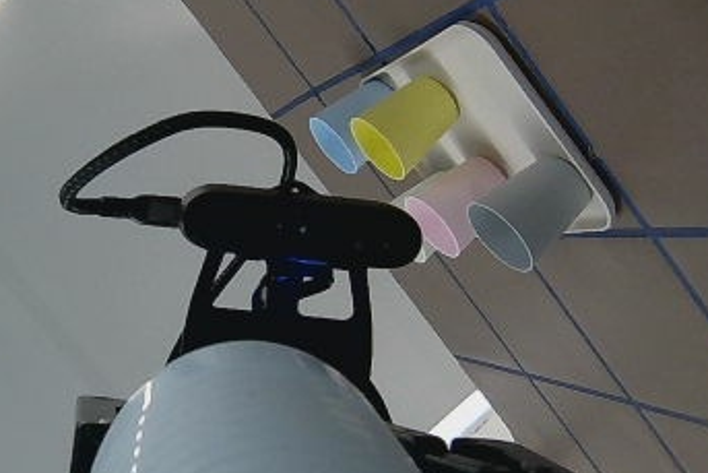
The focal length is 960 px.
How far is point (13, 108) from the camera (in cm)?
244.0
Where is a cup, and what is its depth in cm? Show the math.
Position in the image: (537, 203)
Edges: (488, 249), (571, 166)
Size in the image = sqrt((571 - 488)**2 + (249 - 166)**2) = 117 px
Real size ~ 10.4 cm
Depth = focal length * real size / size in the image = 960 * 10.4 / 117 = 85.3 cm
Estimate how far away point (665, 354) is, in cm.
91.7
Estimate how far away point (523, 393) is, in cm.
135.3
